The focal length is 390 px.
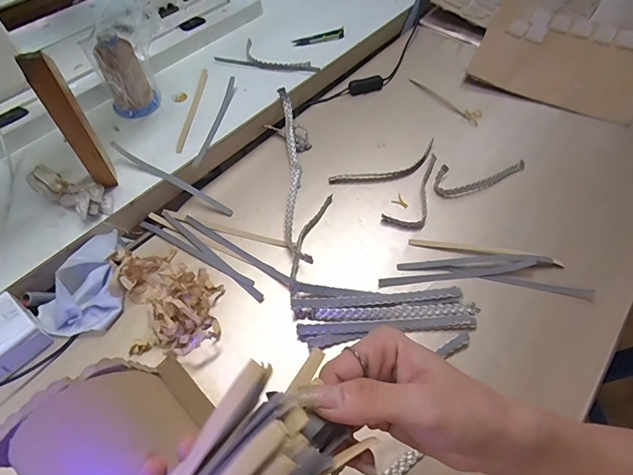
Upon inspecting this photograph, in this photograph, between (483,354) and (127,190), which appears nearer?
(483,354)

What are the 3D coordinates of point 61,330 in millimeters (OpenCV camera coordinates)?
(-289, 105, 444)

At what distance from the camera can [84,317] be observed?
45.1 centimetres

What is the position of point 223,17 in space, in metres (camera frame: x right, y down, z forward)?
(-0.173, -0.411, 0.731)

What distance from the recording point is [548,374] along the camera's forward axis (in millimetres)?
425

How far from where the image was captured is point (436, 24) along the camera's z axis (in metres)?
0.788

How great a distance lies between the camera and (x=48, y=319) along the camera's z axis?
1.489 ft

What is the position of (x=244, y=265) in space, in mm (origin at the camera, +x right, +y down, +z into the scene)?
(-90, 35, 492)

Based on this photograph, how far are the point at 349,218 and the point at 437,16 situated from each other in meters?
0.528

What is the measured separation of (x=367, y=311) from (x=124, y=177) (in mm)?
373

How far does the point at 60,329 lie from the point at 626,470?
1.742 ft

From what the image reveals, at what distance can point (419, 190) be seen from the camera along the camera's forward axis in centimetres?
54.4

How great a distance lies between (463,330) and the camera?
0.436m

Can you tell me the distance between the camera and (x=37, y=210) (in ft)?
1.650

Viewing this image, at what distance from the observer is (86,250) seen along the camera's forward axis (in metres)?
0.471

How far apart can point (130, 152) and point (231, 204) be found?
17.1 cm

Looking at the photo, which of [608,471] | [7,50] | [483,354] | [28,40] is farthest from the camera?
[28,40]

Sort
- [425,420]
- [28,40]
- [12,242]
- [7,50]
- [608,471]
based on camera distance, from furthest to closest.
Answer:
[28,40]
[7,50]
[12,242]
[608,471]
[425,420]

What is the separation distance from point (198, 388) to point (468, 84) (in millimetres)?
640

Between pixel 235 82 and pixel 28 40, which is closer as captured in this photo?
pixel 235 82

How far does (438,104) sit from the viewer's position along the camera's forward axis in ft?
2.187

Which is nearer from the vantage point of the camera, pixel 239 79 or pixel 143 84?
pixel 143 84

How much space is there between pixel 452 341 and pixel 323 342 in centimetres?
14.0
